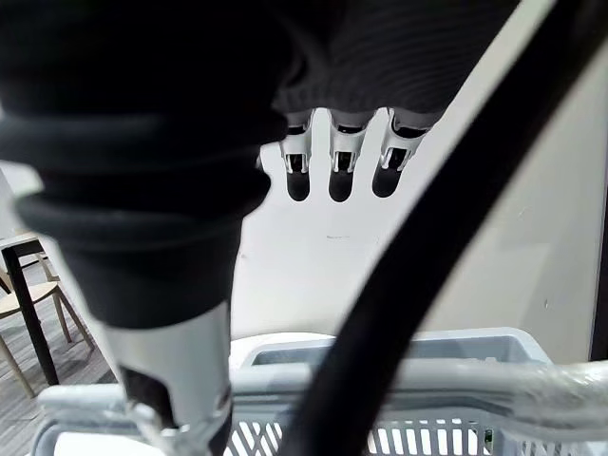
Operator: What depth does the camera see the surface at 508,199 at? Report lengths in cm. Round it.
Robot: Approx. 44 centimeters
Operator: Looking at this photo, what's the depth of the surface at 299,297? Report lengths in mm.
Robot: Approx. 571 millimeters
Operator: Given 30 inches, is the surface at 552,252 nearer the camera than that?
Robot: Yes
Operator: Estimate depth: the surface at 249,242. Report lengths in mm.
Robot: Approx. 548 millimeters
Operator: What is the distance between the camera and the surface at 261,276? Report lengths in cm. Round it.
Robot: Approx. 57 centimeters
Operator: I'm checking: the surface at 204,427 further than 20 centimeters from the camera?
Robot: No
